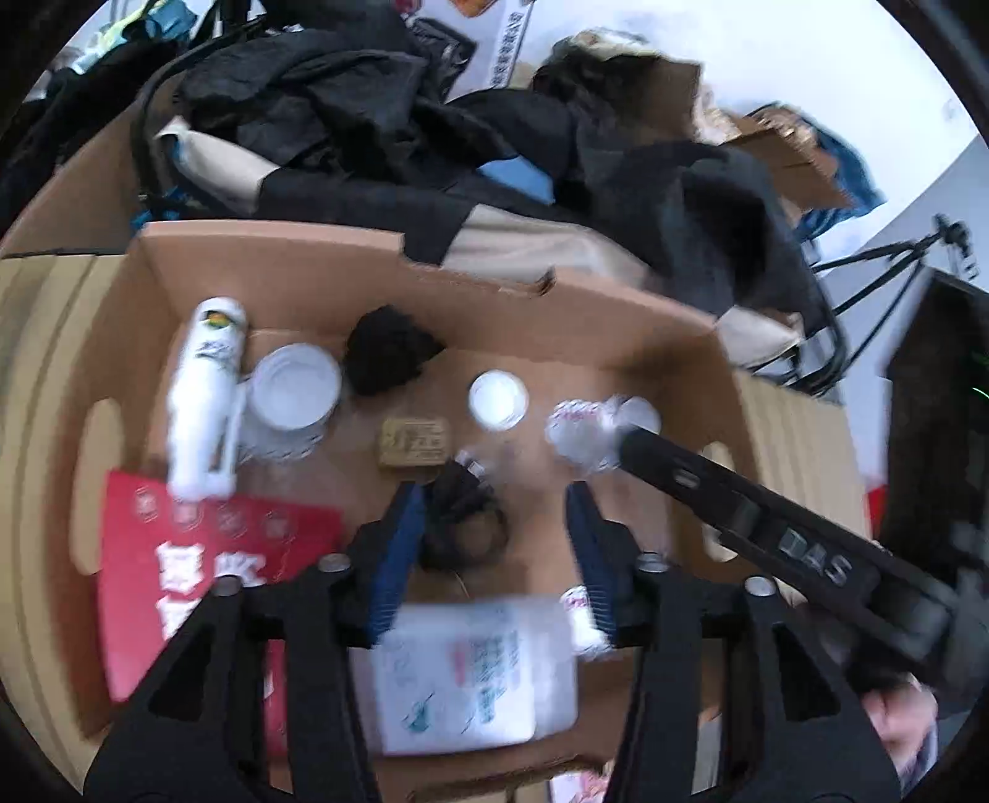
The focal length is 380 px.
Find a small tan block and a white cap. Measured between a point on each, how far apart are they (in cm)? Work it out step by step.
Small tan block: pixel (414, 440), depth: about 16.8 cm
White cap: pixel (497, 400), depth: about 18.9 cm
Difference in the image plane: about 4.2 cm
Depth difference = 18.9 - 16.8 = 2.1 cm
Distance = sqrt(difference in the image plane^2 + depth difference^2) = sqrt(4.2^2 + 2.1^2) = 4.7 cm
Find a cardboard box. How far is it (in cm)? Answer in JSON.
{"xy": [432, 272], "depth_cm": 15.6}
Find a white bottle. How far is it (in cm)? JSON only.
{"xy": [207, 396], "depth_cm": 11.4}
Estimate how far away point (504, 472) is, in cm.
18.8
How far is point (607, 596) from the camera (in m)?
0.07
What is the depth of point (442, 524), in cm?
15.9
